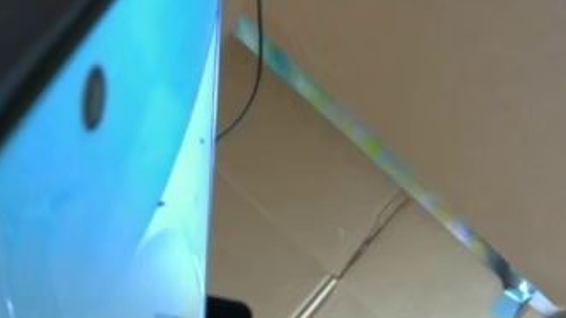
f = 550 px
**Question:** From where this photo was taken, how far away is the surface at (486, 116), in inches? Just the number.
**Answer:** 31.6

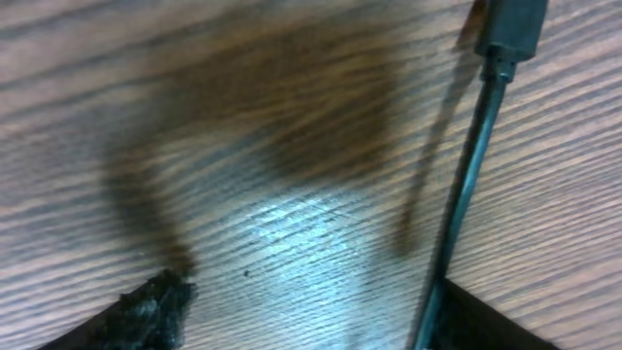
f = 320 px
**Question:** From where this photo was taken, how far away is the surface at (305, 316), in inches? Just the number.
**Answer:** 4.7

